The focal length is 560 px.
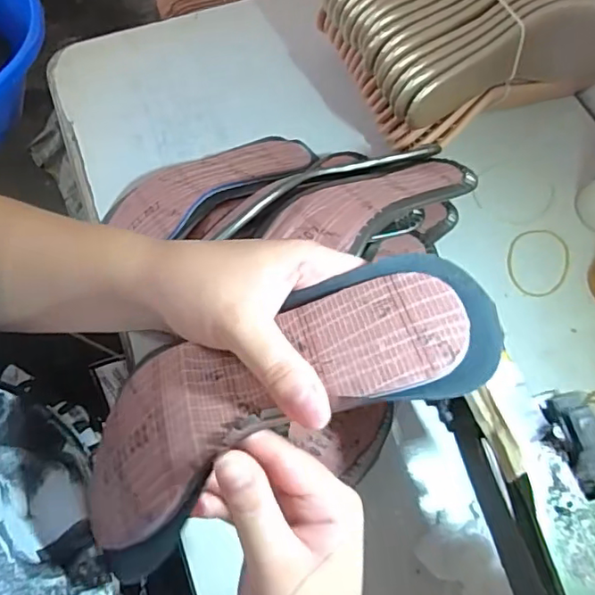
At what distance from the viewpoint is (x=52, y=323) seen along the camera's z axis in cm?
34.9

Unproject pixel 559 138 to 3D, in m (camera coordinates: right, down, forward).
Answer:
(0.262, -0.165, 0.591)

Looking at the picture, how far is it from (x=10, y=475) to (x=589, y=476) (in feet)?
1.048

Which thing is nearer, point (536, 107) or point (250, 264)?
point (250, 264)

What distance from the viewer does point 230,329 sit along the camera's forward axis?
0.841ft

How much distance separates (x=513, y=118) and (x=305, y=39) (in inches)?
9.31

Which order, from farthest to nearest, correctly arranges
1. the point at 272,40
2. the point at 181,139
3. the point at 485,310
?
the point at 272,40 → the point at 181,139 → the point at 485,310

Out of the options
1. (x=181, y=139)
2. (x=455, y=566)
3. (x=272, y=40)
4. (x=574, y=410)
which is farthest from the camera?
(x=272, y=40)

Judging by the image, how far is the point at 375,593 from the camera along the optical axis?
1.437 feet

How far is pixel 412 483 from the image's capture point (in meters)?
0.456

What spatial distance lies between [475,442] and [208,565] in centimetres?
24.8

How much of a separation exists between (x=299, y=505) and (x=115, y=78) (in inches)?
20.18

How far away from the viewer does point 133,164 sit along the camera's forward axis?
541mm

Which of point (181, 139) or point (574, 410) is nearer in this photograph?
point (574, 410)

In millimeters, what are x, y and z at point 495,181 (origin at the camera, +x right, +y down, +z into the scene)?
(188, -115, 560)

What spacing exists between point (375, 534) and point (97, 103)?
493mm

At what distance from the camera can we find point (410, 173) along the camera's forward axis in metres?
0.464

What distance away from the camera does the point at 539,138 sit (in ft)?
1.926

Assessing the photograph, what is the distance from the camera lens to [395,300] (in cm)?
26.7

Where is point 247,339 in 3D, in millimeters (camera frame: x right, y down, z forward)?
(-24, 18, 255)

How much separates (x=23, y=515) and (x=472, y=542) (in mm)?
312

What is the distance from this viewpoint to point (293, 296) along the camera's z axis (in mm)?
284

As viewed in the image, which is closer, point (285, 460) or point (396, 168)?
point (285, 460)
